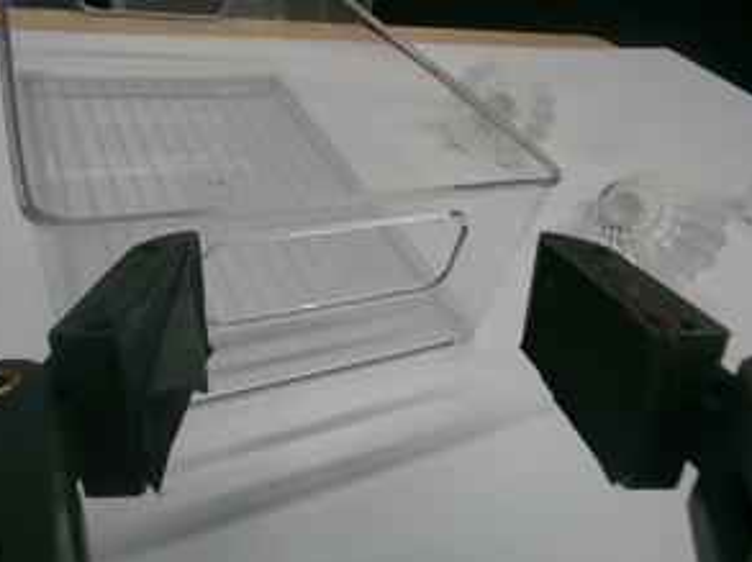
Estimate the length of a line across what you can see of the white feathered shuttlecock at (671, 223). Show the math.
True size ~ 6.3 cm
Endpoints: (608, 186), (716, 250)
Size in the image = sqrt((716 - 608)**2 + (250 - 186)**2) = 126 px
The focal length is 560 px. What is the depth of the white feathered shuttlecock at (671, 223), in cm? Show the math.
Distance = focal length * true size / size in the image = 560 * 6.3 / 126 = 28.0 cm
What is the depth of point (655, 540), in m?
0.18
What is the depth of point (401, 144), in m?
0.26
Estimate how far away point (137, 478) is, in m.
0.08
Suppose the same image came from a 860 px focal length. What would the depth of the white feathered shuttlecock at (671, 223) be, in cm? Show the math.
Distance = focal length * true size / size in the image = 860 * 6.3 / 126 = 43.0 cm
